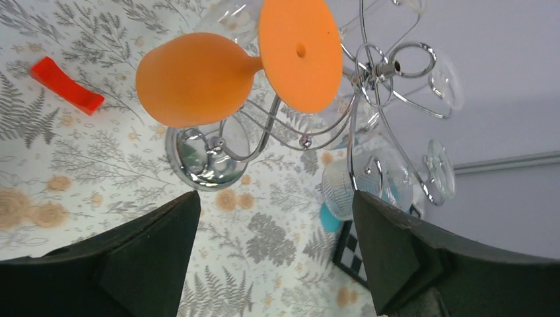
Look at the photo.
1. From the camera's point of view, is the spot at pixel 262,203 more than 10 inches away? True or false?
true
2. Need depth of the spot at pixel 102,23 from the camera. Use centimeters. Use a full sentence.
The camera is separated from the spot at pixel 102,23 by 40.8 centimeters.
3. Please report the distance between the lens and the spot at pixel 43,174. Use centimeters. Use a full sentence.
In camera coordinates, the spot at pixel 43,174 has a depth of 33.9 centimeters.
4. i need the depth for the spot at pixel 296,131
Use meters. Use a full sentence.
The estimated depth of the spot at pixel 296,131 from the camera is 0.595 meters.
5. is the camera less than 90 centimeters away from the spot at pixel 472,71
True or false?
true
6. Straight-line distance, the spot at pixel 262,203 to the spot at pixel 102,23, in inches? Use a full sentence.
The Euclidean distance from the spot at pixel 262,203 to the spot at pixel 102,23 measures 15.1 inches.
